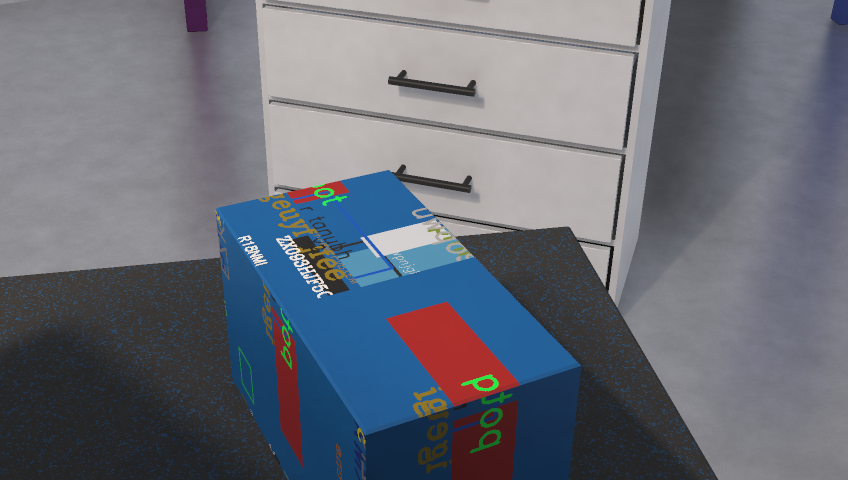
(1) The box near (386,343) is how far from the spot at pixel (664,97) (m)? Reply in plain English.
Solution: Around 2.032 m.
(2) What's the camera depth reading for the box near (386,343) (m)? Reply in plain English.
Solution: Its depth is about 0.316 m.
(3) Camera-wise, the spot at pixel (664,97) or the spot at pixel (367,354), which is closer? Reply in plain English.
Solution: It's the spot at pixel (367,354).
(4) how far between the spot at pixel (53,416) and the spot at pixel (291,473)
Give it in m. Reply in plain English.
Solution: Around 0.099 m.
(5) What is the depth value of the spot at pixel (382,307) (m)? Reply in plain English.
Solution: I'd say 0.332 m.
